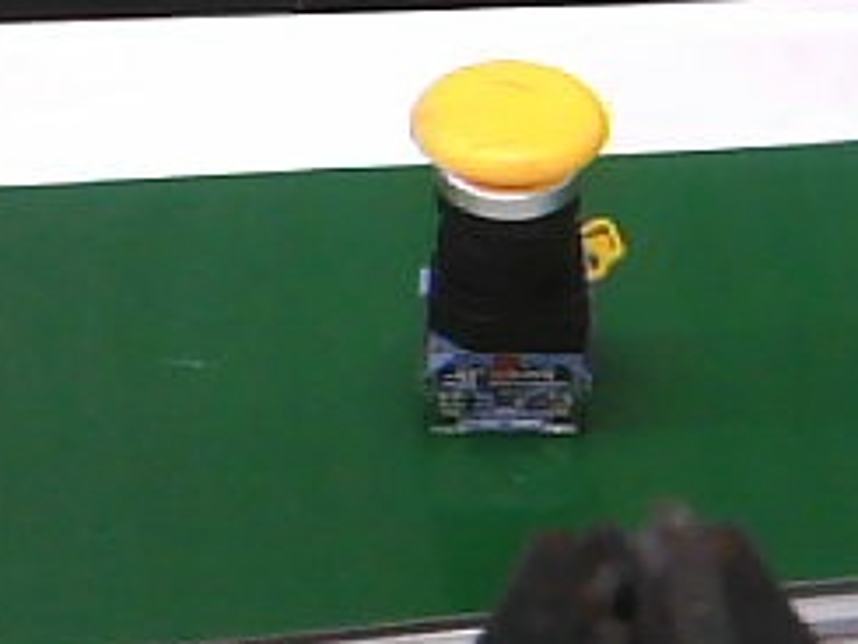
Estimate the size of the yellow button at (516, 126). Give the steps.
Real size ≈ 3.8 cm
Opposite edges: (411, 126), (607, 126)
Size in pixels = 607 - 411 = 196 px
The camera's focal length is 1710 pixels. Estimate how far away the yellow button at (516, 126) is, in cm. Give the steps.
Depth = focal length * real size / size in pixels = 1710 * 3.8 / 196 = 33.2 cm
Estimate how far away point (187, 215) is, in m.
0.415
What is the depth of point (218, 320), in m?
0.385
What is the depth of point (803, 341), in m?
0.391
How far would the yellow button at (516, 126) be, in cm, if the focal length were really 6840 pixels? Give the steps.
Depth = focal length * real size / size in pixels = 6840 * 3.8 / 196 = 132.6 cm
